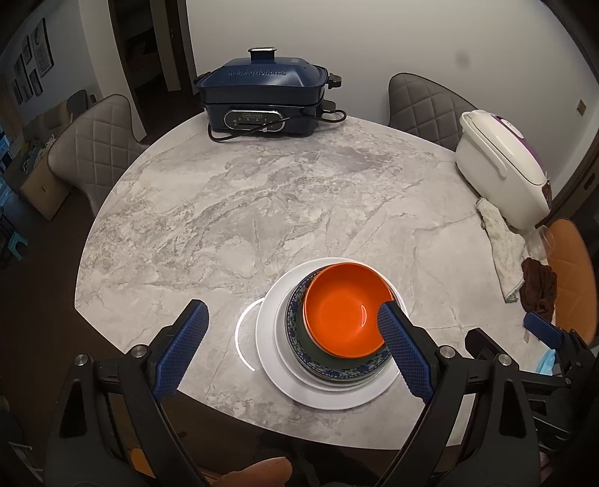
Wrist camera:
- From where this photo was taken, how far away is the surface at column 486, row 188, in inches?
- It's about 16.8 in away.
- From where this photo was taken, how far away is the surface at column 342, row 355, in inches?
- It's about 8.8 in away.
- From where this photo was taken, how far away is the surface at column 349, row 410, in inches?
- It's about 10.1 in away.
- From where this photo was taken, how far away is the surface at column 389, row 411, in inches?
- It's about 9.9 in away.
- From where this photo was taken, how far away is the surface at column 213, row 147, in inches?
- It's about 21.2 in away.
